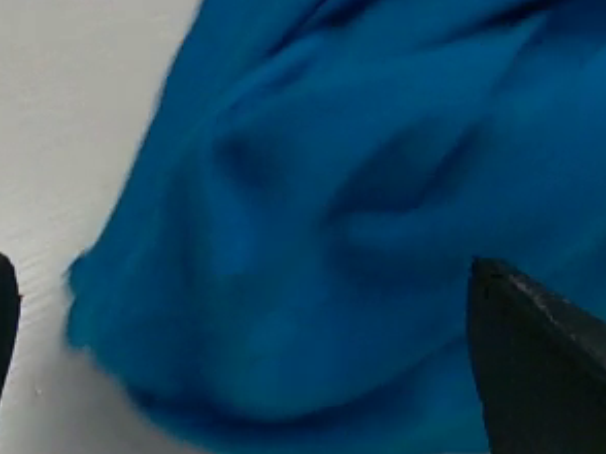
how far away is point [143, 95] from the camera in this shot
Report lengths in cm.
45.6
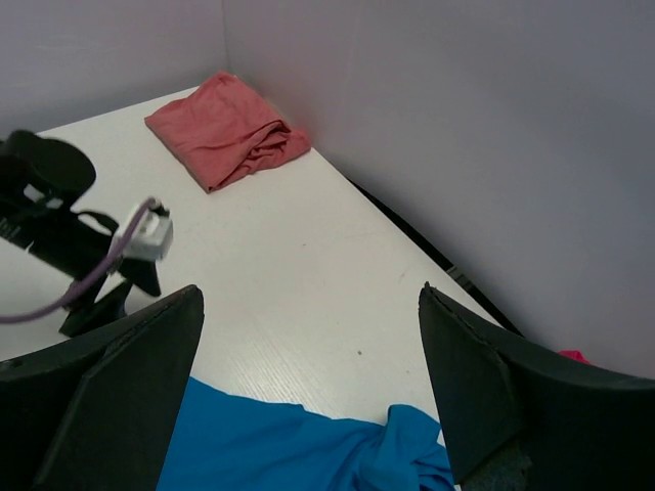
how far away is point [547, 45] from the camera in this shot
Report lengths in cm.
42.7
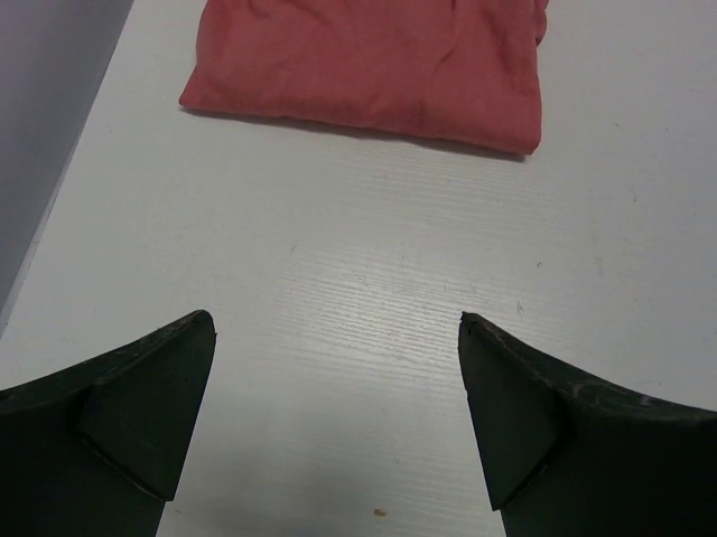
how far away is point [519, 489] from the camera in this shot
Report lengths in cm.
9.4
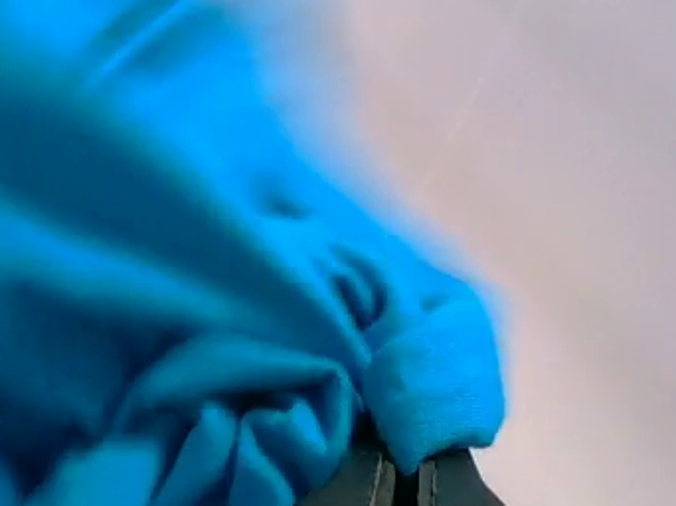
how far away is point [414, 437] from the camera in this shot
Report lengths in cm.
11.4
